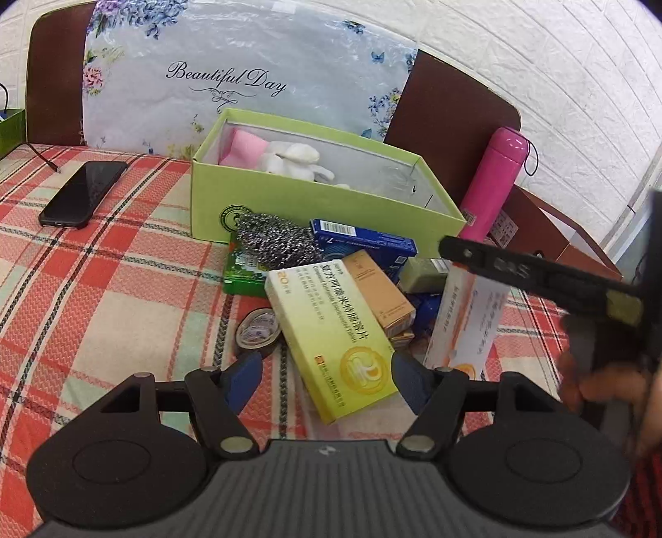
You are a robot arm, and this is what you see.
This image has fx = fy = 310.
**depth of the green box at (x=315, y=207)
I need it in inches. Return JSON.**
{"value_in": 10.8}

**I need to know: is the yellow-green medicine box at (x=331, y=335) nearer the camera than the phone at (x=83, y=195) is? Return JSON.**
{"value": true}

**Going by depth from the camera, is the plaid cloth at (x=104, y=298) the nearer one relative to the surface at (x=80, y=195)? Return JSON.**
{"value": true}

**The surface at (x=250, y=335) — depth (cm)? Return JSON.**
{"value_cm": 21.5}

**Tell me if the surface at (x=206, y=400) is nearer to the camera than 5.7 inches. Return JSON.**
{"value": true}

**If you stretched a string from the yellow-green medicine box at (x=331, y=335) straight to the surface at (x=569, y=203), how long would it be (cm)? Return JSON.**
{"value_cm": 64.9}

